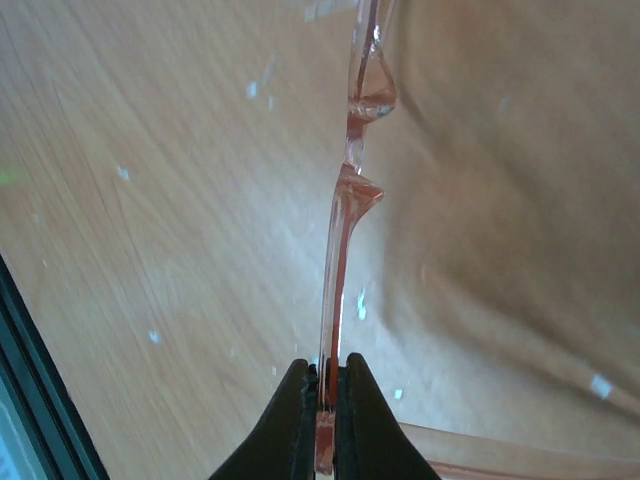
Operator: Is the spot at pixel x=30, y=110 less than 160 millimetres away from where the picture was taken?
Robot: nope
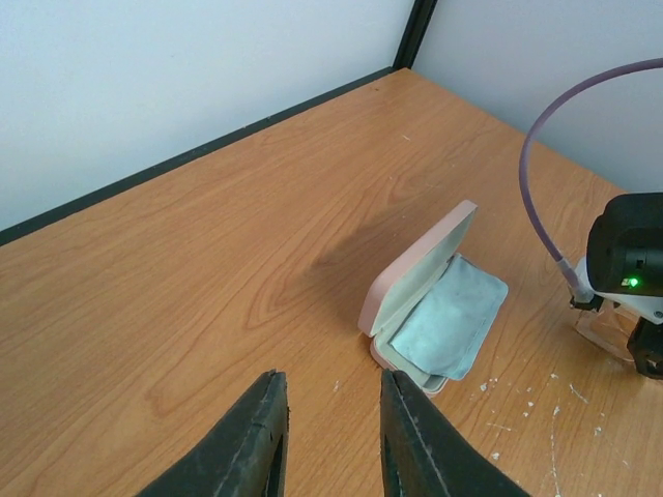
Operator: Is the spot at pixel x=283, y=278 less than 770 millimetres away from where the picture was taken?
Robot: yep
